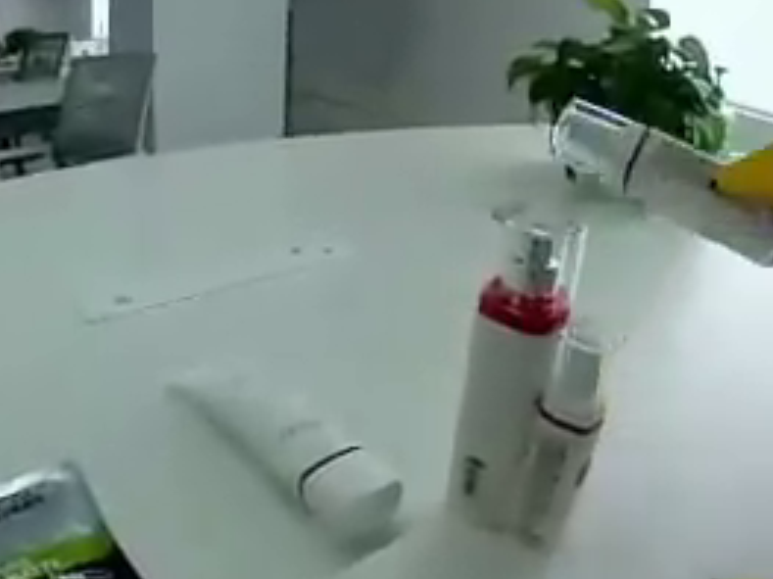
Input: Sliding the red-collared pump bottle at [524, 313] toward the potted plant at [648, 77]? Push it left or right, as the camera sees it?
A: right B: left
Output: A
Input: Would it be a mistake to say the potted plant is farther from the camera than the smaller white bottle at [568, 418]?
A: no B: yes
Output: A
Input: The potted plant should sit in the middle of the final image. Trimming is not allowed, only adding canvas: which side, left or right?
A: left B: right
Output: B
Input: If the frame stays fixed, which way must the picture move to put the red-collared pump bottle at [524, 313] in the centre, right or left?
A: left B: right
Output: A
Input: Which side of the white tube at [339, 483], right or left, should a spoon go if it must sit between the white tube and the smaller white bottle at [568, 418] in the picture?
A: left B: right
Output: B
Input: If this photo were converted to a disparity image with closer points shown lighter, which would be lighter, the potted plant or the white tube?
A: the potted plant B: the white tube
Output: B
